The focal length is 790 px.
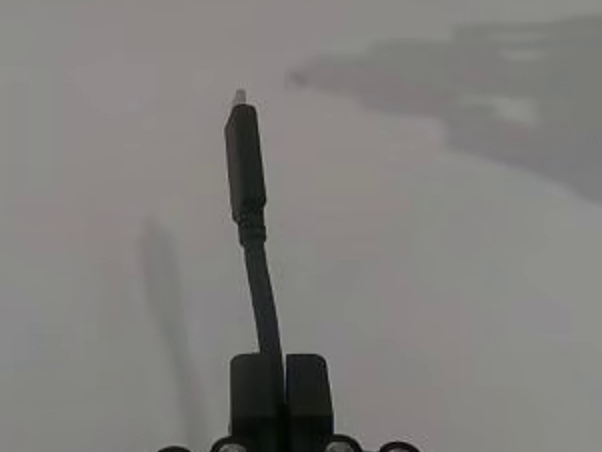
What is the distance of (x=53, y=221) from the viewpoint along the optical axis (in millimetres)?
286

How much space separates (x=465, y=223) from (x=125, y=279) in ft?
0.398

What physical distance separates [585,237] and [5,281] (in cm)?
20.3

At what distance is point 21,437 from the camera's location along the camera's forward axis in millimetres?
228

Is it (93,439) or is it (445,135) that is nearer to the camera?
(93,439)

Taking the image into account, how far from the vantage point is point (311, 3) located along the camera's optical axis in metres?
0.387

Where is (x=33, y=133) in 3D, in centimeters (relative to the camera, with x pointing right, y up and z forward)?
(-10.9, 3.8, 31.8)

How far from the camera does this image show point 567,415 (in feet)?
0.760

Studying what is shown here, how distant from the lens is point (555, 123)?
32.5cm

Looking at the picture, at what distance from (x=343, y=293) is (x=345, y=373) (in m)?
0.033

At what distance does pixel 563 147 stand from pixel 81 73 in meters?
0.204

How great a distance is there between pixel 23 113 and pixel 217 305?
0.131 metres

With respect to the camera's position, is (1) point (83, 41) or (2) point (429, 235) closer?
(2) point (429, 235)

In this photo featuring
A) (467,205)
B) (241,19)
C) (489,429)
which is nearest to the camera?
(489,429)

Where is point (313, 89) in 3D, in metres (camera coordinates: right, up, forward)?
(0.004, 0.057, 0.339)

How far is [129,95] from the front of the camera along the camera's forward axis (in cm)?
33.8

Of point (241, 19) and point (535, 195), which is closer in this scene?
point (535, 195)

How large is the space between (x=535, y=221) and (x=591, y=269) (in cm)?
2.7

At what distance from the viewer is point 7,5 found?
383 mm

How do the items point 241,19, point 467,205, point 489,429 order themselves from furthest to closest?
point 241,19
point 467,205
point 489,429

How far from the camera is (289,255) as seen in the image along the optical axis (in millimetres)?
270

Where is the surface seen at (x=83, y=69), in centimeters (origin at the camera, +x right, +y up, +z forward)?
(-9.7, 6.9, 35.0)

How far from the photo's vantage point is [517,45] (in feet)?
1.186
